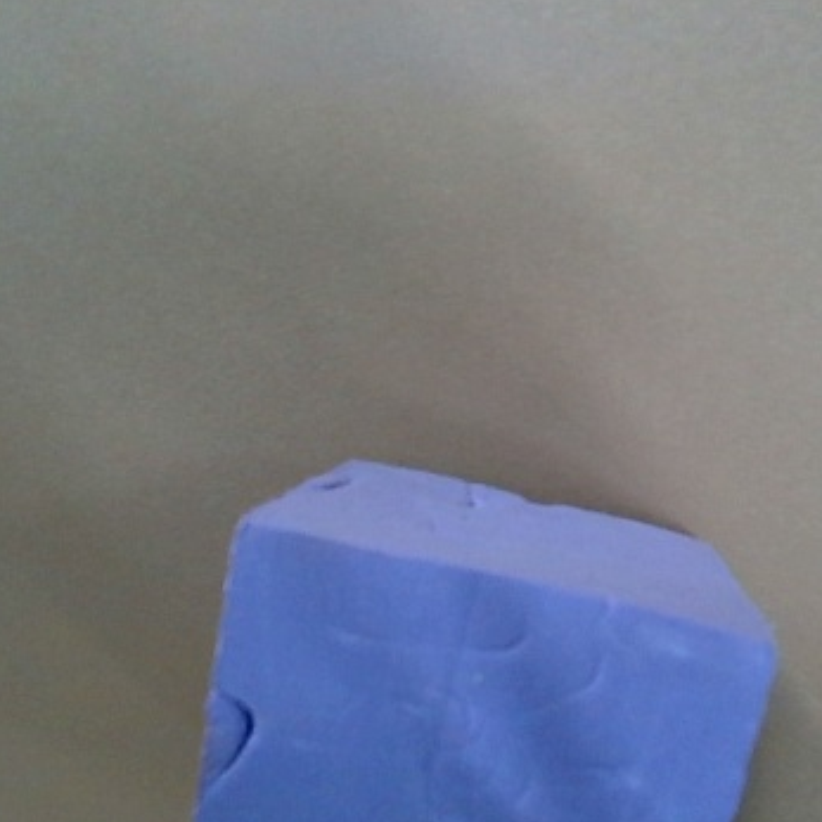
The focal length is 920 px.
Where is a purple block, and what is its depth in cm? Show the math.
Pixel: (489, 700)
Endpoints: (206, 722), (730, 817)
Apparent size = √((730 − 206)² + (817 − 722)²) = 533 px
Real size ≈ 5.7 cm
Depth = focal length × real size / apparent size = 920 × 5.7 / 533 = 9.8 cm
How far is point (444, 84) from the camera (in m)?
0.147
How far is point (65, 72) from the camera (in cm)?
15.8
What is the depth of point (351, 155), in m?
0.151
